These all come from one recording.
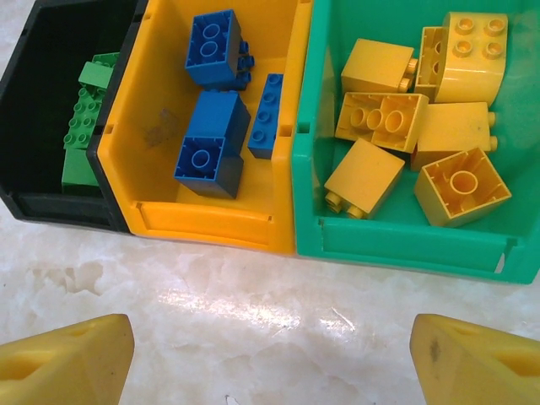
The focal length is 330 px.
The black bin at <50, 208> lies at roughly 260 mm from the camera.
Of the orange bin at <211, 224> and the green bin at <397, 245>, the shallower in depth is the green bin.
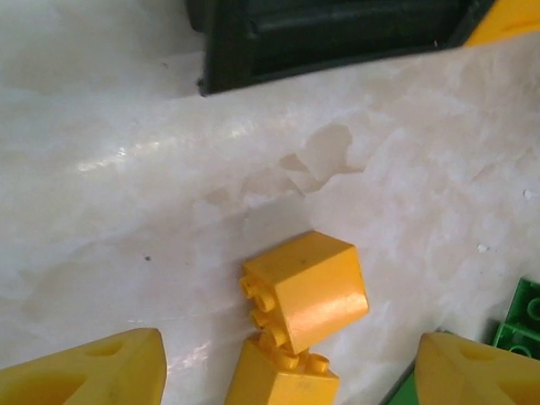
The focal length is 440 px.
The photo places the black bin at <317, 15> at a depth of 139 mm.
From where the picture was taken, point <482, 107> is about 242 mm away.
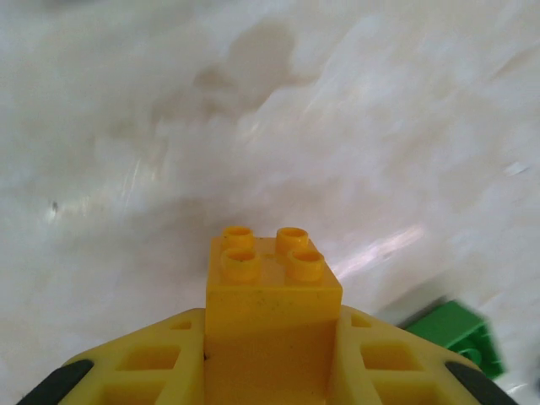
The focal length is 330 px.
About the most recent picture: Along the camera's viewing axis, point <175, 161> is 123 mm out.
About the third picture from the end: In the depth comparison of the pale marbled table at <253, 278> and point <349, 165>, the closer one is point <349, 165>.
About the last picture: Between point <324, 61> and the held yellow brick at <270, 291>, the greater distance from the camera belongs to point <324, 61>.
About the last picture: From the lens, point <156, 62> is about 116 mm away.
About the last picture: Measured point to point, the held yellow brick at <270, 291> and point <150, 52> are 93 mm apart.
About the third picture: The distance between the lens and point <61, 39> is 109 mm.
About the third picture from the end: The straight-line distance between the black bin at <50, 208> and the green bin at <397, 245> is 255 mm.
